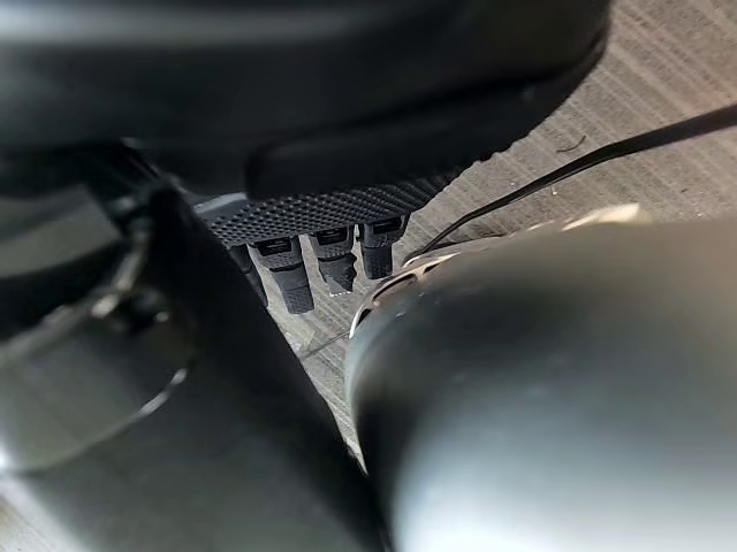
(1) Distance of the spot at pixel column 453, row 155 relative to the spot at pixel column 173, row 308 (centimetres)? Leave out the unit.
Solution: 5.7
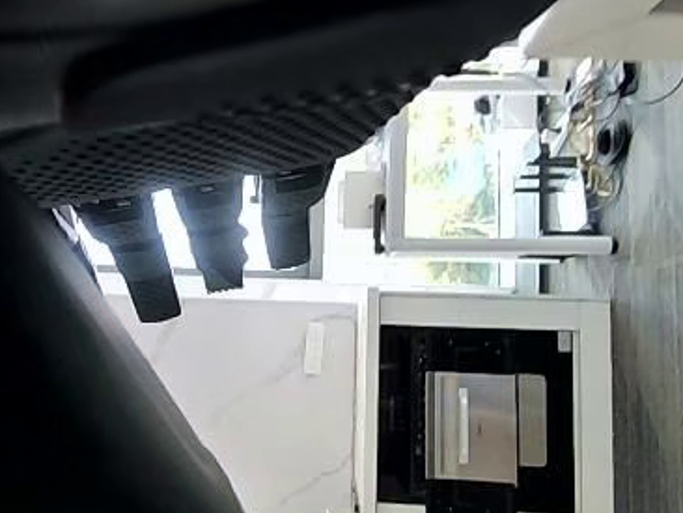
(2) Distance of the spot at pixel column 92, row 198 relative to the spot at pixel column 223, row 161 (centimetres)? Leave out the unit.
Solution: 2.7
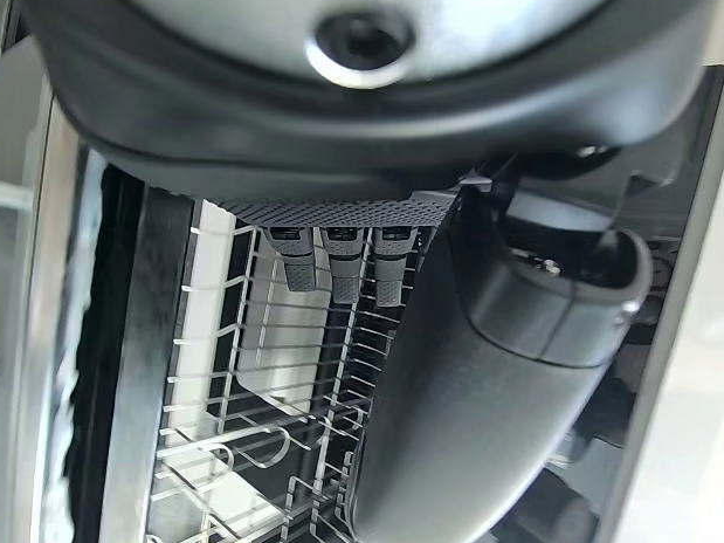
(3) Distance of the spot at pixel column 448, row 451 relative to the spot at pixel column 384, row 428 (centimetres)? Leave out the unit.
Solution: 1.5
